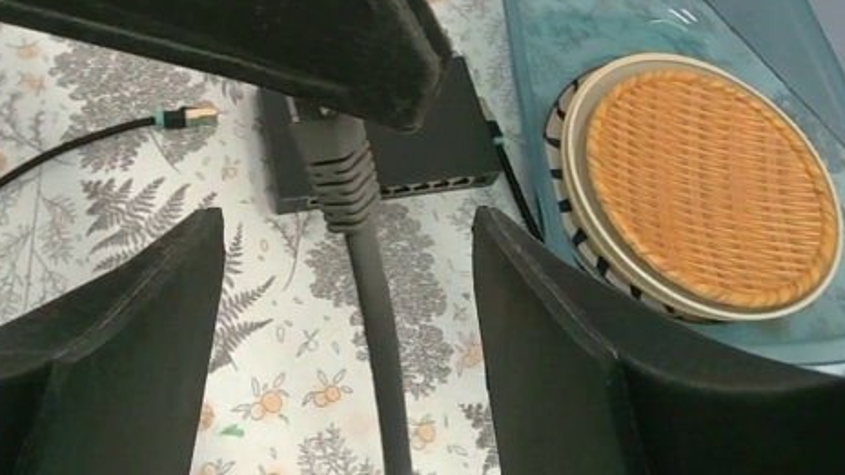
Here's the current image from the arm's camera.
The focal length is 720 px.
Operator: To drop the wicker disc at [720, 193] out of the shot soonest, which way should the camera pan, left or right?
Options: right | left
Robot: left
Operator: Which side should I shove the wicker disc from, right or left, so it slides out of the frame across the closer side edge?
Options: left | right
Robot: left
